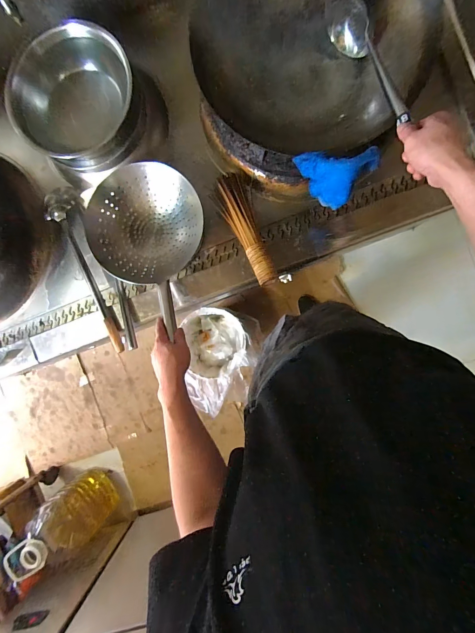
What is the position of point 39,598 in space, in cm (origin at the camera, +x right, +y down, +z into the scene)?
(-77.1, 109.7, 117.1)

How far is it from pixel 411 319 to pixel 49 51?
1.632 meters

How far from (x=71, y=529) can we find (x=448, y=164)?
1843 millimetres

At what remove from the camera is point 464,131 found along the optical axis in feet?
2.337

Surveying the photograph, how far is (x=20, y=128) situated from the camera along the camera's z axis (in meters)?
0.717

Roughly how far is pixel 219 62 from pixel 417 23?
1.289ft

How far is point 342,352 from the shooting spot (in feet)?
1.479

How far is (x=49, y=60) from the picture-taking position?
67.9cm

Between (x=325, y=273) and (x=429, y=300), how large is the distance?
1.678 feet

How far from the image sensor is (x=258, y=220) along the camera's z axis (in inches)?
44.61

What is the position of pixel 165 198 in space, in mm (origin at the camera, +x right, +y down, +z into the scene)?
(-191, -315, 799)

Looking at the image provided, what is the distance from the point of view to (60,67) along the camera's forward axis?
0.695m

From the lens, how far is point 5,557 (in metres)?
1.220

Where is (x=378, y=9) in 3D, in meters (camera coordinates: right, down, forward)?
(0.289, -0.627, 0.615)

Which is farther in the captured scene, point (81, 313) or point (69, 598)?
point (69, 598)

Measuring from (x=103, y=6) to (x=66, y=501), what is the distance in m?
1.933

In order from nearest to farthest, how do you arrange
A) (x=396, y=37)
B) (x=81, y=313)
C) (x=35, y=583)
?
(x=396, y=37) → (x=81, y=313) → (x=35, y=583)

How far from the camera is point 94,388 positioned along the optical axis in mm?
1773

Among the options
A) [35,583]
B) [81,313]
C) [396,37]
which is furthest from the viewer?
[35,583]

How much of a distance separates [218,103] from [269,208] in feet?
1.594

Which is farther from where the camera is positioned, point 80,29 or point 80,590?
point 80,590

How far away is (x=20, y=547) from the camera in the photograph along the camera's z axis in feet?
4.033

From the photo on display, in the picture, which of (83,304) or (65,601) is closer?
(83,304)
